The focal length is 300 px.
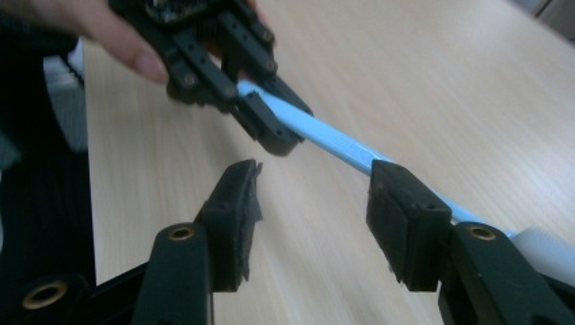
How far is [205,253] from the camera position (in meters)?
0.060

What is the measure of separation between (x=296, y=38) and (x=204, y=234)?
0.335m

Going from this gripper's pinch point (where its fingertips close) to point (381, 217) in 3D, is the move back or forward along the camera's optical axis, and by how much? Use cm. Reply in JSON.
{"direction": "back", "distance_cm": 2.8}

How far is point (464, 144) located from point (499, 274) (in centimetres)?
27.0

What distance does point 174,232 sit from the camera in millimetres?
67

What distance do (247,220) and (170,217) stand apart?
16.5 cm

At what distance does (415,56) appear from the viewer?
1.167 feet

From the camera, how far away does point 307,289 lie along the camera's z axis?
0.203 meters

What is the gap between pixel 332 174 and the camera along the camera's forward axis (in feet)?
0.835

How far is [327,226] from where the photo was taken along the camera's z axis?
0.228m

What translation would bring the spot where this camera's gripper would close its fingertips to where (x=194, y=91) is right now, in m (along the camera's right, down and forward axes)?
(-0.061, -0.046, 0.053)

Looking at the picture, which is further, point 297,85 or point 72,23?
point 297,85

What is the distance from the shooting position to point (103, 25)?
15.8 cm

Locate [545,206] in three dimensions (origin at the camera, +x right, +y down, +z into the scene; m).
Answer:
(0.225, 0.039, 0.254)

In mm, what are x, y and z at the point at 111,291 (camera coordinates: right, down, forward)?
(-37, 27, 61)

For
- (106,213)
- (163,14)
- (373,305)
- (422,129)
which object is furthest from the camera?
(422,129)

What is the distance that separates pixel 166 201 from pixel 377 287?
17.0 centimetres

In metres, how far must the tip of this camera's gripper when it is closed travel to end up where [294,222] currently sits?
0.123

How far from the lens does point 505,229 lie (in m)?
0.239

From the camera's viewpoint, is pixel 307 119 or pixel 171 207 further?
pixel 171 207

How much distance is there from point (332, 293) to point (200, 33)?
0.193 metres

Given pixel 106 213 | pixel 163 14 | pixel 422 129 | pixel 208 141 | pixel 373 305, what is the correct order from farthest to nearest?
pixel 422 129 → pixel 208 141 → pixel 106 213 → pixel 373 305 → pixel 163 14

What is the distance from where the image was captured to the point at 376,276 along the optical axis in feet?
0.691

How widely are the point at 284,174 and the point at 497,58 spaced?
32.3 cm

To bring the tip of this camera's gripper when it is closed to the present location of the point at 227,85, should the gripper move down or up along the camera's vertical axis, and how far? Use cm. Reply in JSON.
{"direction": "up", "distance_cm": 5.0}

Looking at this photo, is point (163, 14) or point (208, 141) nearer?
point (163, 14)

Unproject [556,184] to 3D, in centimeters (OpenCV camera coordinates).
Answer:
(24.7, 2.1, 26.8)
